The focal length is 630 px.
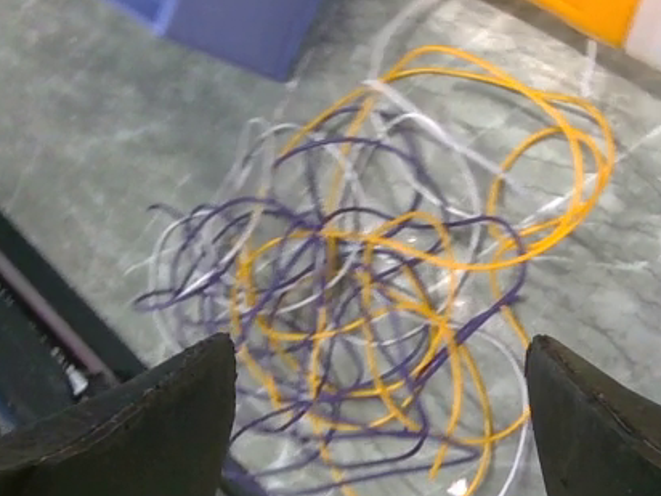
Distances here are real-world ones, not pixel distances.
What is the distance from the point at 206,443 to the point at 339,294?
16.5cm

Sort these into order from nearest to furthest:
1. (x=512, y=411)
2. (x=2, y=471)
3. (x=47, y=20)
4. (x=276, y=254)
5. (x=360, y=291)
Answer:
(x=2, y=471) → (x=512, y=411) → (x=360, y=291) → (x=276, y=254) → (x=47, y=20)

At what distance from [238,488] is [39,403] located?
0.151 m

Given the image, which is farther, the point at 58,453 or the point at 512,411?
the point at 512,411

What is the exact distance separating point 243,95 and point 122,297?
13.3 cm

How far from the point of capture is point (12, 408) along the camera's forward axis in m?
0.410

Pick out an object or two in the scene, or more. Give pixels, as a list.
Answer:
- cables [374, 357]

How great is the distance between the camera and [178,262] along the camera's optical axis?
1.123 feet

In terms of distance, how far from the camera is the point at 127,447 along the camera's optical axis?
0.095 metres

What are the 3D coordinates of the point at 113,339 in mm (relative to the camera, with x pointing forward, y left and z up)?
(372, 123, -52)

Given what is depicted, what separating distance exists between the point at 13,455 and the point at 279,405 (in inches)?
9.18

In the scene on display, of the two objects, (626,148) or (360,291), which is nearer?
(626,148)

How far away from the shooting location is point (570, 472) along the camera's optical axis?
10.8 cm

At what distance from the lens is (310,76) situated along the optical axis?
11.80 inches

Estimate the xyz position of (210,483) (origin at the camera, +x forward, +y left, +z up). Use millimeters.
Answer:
(131, 24, -49)

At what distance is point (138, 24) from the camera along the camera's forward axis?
35.8cm

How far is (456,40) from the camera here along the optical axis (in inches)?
10.32

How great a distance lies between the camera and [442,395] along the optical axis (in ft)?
0.866
